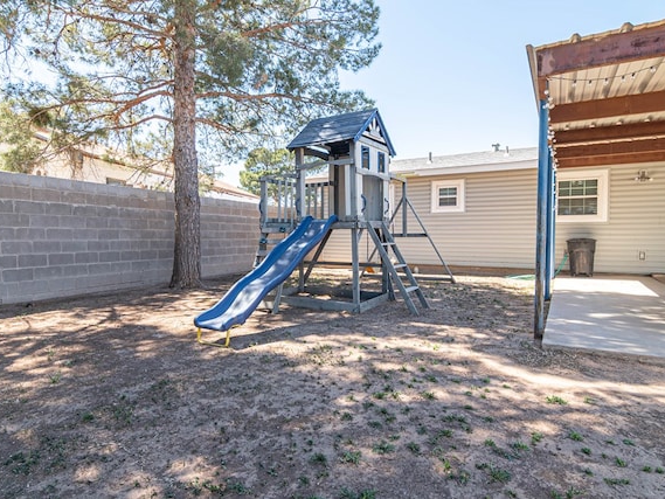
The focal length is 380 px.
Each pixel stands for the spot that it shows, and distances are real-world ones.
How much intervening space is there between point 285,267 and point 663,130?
6.03 meters

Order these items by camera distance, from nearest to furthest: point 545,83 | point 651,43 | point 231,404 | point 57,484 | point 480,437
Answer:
point 57,484
point 480,437
point 231,404
point 651,43
point 545,83

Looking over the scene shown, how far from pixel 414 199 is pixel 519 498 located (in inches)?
373

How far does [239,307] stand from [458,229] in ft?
24.6

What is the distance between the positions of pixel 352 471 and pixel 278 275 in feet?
9.90

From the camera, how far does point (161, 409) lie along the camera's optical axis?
7.91 ft

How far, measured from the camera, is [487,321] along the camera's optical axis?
4.60 metres

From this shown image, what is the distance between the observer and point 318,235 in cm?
516

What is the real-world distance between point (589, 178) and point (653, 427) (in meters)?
8.07

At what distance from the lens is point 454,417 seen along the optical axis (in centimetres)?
224

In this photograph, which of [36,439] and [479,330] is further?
[479,330]

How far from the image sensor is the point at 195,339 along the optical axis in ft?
13.0

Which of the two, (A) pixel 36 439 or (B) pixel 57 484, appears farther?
(A) pixel 36 439

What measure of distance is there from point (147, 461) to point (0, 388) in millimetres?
1700

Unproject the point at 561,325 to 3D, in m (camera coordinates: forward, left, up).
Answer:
(4.13, -2.50, -0.83)

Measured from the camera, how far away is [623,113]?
4697 millimetres

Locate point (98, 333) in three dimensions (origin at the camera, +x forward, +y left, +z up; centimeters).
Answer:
(418, 252, -91)

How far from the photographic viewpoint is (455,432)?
2.07m

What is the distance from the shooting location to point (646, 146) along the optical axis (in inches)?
267

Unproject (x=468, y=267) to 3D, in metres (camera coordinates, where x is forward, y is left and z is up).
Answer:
(10.02, -3.57, -0.46)

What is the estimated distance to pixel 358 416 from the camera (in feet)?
7.48

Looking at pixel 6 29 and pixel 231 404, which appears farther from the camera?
pixel 6 29

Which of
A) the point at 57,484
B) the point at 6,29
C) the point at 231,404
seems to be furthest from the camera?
the point at 6,29
